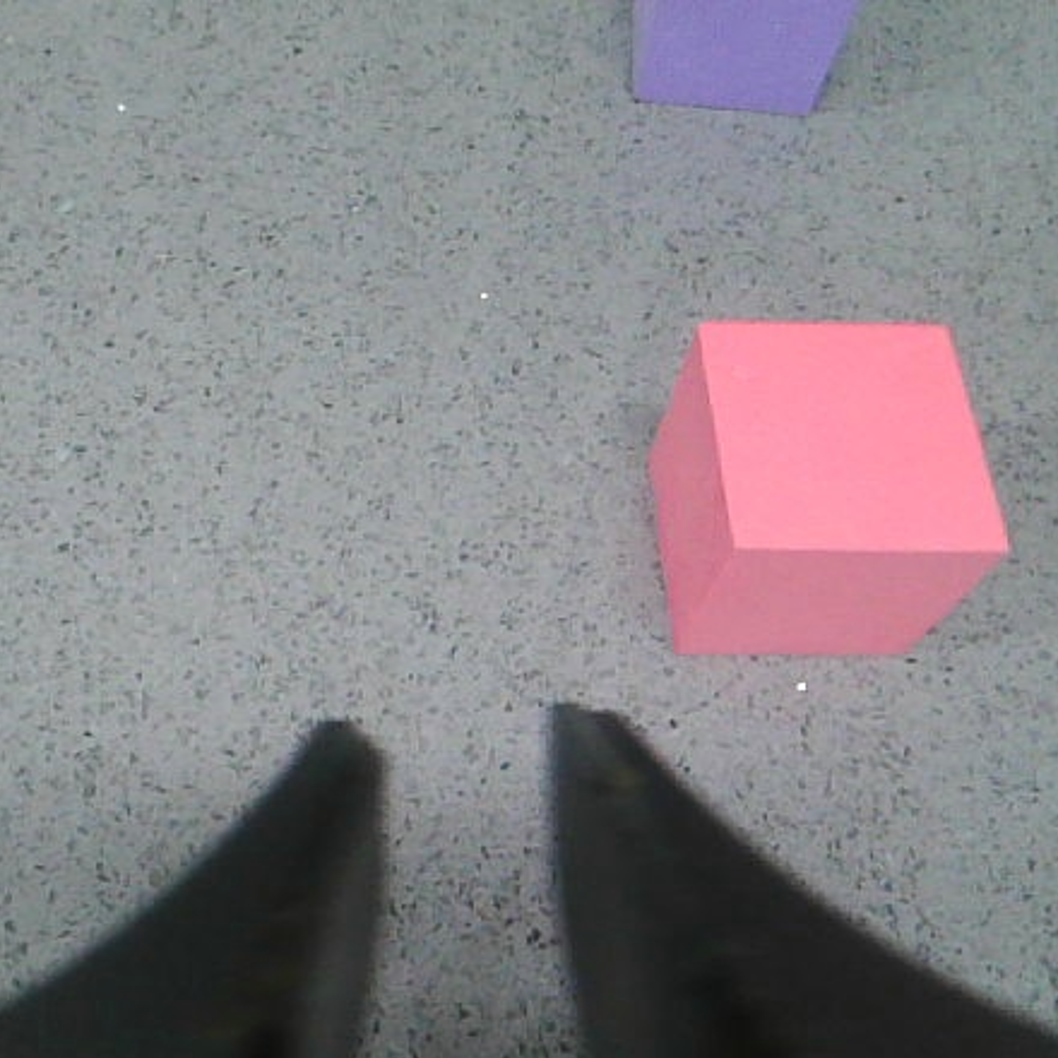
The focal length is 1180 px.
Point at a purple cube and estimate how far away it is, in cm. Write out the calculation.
Location: (739, 49)
Edge pixels: (631, 57), (835, 57)
Size in pixels = 835 - 631 = 204 px
Actual size ≈ 6.5 cm
Distance from the camera = focal length × actual size / size in pixels = 1180 × 6.5 / 204 = 37.6 cm
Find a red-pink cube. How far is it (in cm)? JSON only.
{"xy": [823, 482], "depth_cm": 25.6}
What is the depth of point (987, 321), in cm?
35.9
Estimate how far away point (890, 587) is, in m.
0.266
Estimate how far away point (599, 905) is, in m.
0.097
